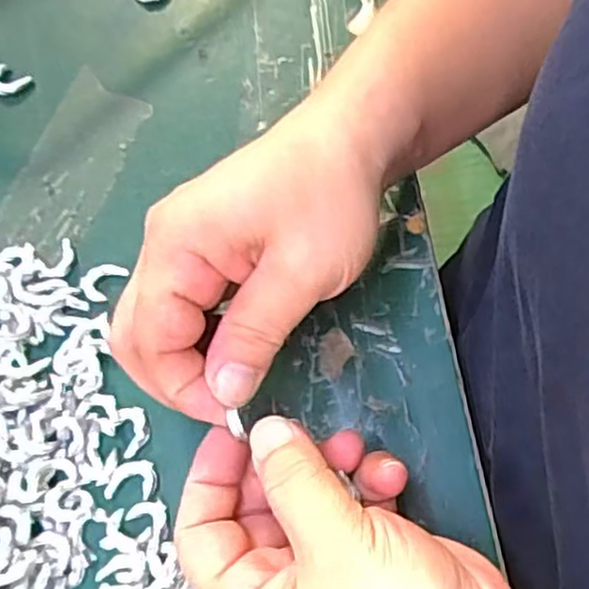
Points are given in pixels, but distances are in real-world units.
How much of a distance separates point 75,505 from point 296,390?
9.4cm

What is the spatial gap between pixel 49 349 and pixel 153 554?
98mm

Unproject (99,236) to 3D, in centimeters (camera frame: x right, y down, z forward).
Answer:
(-8.3, -2.4, 32.9)

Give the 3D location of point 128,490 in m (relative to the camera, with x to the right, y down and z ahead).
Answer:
(-0.062, 0.077, 0.282)

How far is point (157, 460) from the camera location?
286 millimetres

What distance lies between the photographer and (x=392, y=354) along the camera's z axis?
28.5 cm

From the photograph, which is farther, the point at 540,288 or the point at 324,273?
the point at 324,273

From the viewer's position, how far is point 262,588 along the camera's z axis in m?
0.21

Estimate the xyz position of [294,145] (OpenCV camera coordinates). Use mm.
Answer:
(2, -47, 232)

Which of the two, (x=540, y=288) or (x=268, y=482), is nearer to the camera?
(x=540, y=288)

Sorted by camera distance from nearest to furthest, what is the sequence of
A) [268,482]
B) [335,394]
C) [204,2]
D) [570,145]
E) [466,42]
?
[570,145], [268,482], [466,42], [335,394], [204,2]

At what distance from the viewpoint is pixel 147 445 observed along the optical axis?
28.9cm

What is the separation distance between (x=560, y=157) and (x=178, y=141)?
0.20 meters

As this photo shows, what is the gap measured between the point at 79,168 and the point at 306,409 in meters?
0.16

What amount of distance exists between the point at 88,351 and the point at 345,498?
142mm

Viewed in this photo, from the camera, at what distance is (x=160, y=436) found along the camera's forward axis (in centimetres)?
29.0

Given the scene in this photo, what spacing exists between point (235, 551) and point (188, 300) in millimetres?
81

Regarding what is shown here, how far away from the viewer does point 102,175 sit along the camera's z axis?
340 millimetres

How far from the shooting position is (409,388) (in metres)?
0.28

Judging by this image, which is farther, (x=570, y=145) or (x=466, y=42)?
(x=466, y=42)

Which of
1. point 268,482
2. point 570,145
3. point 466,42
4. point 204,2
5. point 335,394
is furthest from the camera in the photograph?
point 204,2

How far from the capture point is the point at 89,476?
286mm

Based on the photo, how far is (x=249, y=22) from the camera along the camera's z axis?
1.165ft
